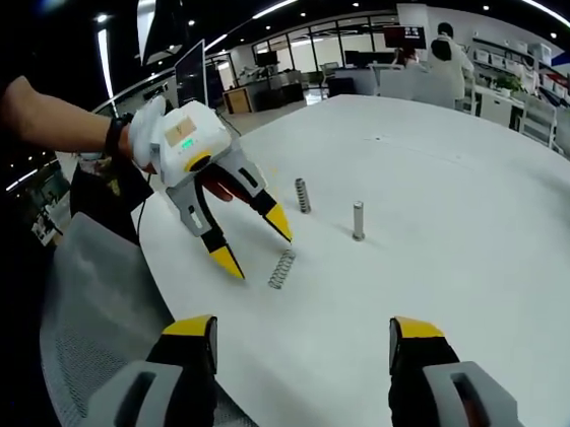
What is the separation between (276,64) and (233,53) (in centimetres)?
157.0

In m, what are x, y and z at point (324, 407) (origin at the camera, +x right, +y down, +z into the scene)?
(0.032, 0.173, 0.131)

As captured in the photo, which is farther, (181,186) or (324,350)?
(181,186)

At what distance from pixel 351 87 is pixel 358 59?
120.0cm

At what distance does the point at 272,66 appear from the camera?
4.487 meters

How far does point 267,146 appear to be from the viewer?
622mm

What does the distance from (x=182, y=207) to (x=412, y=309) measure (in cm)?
26.7

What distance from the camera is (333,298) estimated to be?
219mm

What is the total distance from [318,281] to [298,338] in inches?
2.87

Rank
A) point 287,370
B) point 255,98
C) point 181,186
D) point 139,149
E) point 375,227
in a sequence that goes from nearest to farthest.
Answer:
1. point 139,149
2. point 287,370
3. point 181,186
4. point 375,227
5. point 255,98

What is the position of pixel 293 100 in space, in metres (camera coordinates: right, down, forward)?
(0.159, -2.770, 4.763)

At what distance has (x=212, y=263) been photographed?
0.306m

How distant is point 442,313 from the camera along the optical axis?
0.164 m

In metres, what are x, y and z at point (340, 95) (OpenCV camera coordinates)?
(0.311, -0.693, 1.090)

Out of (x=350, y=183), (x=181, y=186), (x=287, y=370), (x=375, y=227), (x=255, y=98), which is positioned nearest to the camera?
(x=287, y=370)

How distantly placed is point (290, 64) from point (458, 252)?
6233mm

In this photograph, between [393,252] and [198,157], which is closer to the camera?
[198,157]

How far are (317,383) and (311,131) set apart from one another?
652 millimetres

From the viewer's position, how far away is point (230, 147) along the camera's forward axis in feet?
0.692

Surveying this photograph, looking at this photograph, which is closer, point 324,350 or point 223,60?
point 324,350

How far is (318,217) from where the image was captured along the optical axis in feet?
1.077

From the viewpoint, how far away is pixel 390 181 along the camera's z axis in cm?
35.9

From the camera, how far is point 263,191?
235mm
